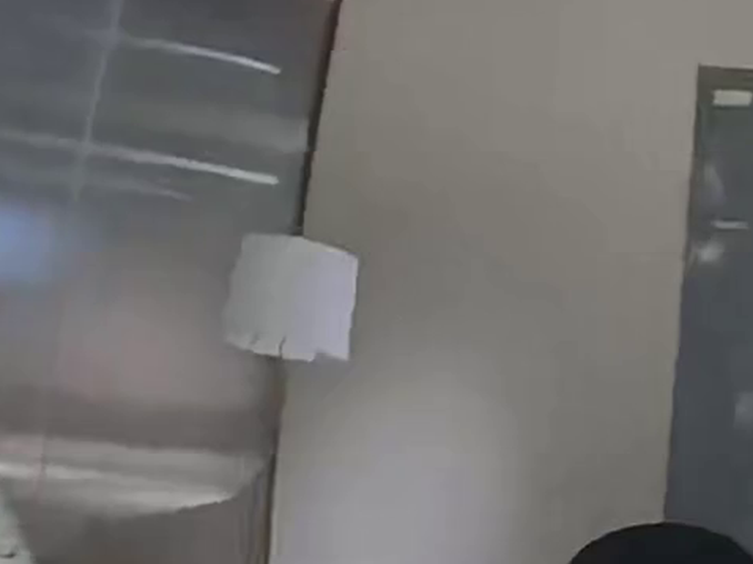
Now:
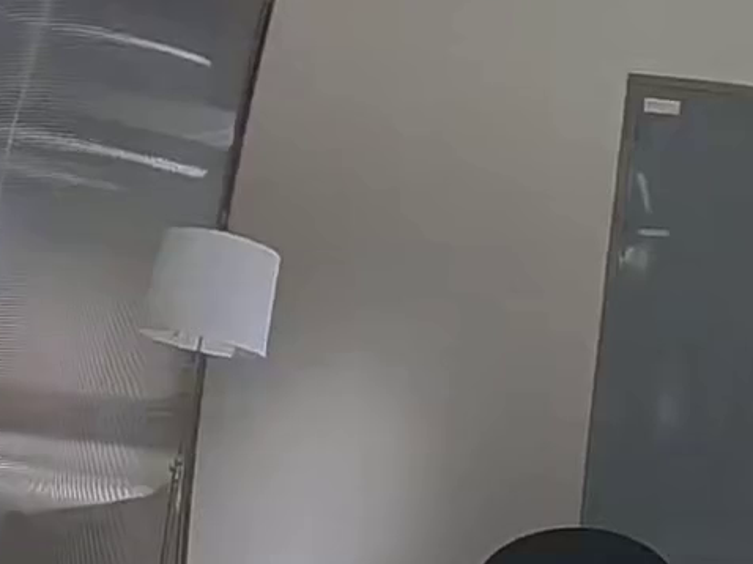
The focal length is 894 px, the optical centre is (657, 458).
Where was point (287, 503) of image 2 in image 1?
[371, 504]
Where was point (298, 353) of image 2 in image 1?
[379, 356]
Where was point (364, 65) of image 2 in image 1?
[433, 67]
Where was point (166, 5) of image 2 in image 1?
[231, 16]
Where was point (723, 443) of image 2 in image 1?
out of view
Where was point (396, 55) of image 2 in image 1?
[464, 57]
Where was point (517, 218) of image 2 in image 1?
[593, 214]
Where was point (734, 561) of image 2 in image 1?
out of view
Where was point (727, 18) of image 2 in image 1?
out of view
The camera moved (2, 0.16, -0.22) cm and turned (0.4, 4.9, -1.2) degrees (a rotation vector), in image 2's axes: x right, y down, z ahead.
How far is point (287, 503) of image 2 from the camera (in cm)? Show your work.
In image 1: (371, 504)
Lens distortion: too large to triangulate
Estimated depth ~ 277.0 cm
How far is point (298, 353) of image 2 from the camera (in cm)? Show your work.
In image 1: (379, 356)
Lens distortion: too large to triangulate
Estimated depth ~ 280.3 cm
